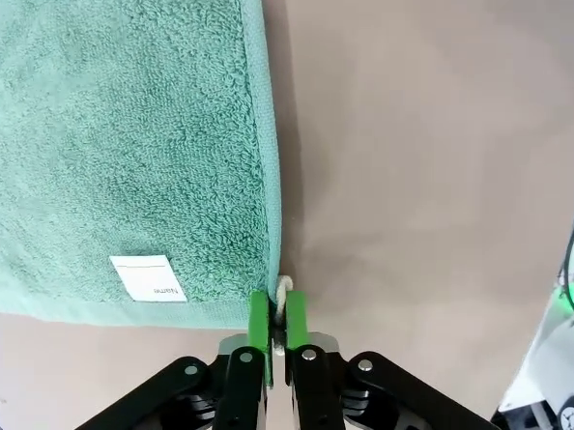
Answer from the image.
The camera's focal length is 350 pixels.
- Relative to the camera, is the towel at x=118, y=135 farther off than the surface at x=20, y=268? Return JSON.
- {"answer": false}
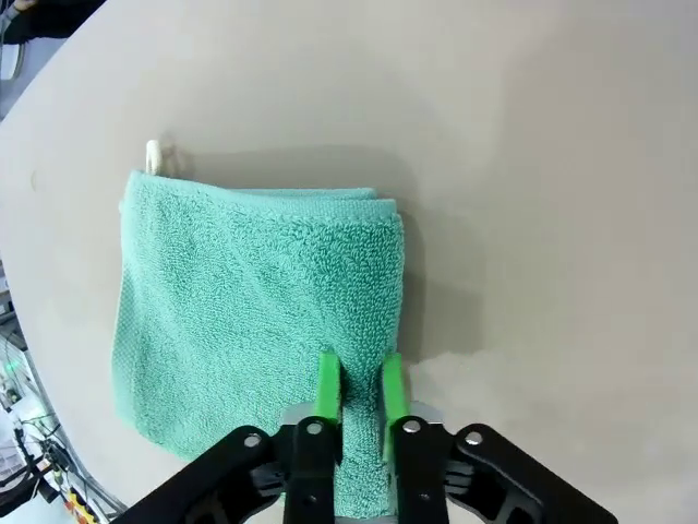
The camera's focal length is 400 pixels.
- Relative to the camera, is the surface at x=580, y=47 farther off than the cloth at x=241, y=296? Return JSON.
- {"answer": false}
